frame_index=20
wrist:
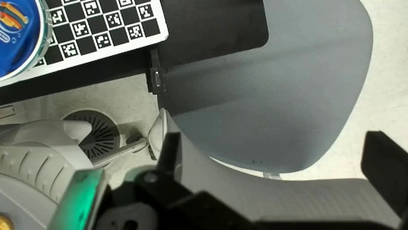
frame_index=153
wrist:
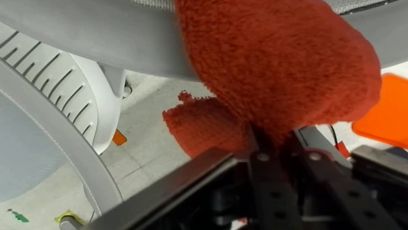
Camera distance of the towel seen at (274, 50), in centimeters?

Roughly 16.3 cm from the viewpoint.

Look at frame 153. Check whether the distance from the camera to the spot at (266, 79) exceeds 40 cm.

No

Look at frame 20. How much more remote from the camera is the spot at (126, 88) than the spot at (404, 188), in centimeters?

Depth difference is 106.7 cm.

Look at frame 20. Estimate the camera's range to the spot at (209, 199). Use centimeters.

Around 9.8 cm.

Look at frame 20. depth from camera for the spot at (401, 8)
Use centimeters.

141.1 cm or so.

